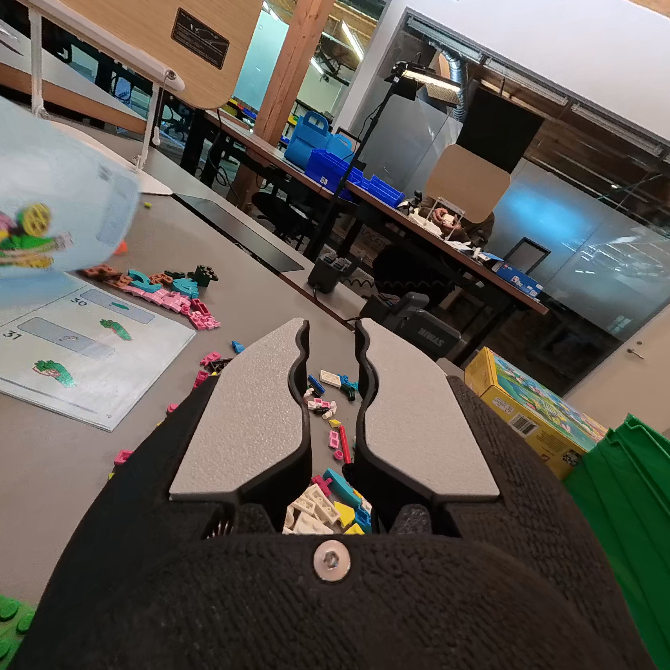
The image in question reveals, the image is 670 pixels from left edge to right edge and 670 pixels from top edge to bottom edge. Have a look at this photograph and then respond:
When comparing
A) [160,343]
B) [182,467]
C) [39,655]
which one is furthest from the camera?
[160,343]

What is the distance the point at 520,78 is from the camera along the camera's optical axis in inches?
120.88

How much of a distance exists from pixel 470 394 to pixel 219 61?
1.993 feet

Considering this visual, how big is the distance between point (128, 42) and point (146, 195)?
7.40 inches

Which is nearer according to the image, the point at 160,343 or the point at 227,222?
the point at 160,343

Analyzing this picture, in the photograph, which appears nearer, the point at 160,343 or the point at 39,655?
the point at 39,655

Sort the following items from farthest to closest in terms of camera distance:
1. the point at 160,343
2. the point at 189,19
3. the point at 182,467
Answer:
the point at 189,19
the point at 160,343
the point at 182,467

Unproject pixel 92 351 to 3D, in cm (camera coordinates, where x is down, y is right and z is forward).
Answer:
(1.2, -17.1, 22.3)

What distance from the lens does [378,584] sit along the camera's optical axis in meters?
0.05

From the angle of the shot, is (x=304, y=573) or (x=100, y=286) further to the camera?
(x=100, y=286)

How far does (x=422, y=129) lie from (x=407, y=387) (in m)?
4.07

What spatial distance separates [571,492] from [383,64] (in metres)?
4.33

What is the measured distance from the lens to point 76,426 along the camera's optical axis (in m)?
0.18

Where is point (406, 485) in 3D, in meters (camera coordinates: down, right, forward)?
(0.031, 0.015, 0.065)

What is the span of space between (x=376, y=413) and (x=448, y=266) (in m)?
1.71

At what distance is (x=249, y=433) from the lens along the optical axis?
0.07m

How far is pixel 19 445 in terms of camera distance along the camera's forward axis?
15.8 centimetres

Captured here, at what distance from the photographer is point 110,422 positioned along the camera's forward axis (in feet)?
0.62

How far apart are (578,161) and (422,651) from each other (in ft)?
13.81

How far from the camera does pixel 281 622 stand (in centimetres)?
4.3

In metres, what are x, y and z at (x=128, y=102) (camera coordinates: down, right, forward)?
(-2.022, -1.794, 2.804)

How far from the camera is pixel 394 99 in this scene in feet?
11.04

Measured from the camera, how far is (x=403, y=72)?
140.4 cm
